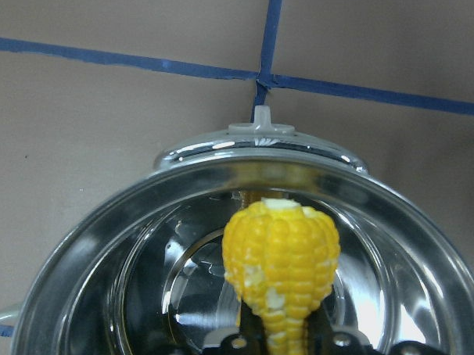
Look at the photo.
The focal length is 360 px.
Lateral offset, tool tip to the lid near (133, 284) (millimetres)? 91 millimetres to the left
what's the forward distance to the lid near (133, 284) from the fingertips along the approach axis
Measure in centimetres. Approx. 7.8 centimetres
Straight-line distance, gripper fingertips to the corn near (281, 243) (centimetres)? Approx. 4.3 centimetres
